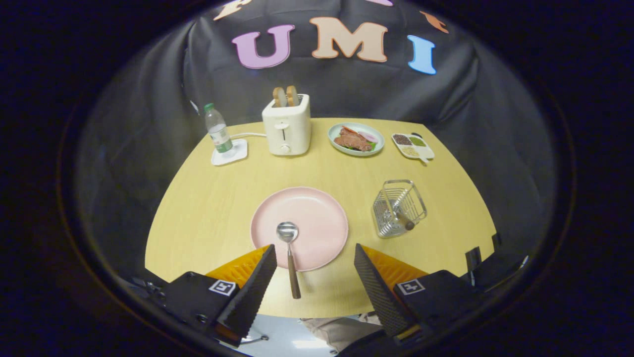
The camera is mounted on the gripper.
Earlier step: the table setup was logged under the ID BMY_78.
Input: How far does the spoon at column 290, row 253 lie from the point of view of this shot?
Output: 29.0 cm.
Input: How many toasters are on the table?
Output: One toaster
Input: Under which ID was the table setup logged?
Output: BMY_78
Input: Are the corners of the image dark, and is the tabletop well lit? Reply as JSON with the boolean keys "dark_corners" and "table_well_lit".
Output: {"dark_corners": true, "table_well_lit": true}
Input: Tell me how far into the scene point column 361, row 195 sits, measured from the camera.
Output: 41.8 cm.
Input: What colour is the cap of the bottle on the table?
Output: The bottle cap is green.
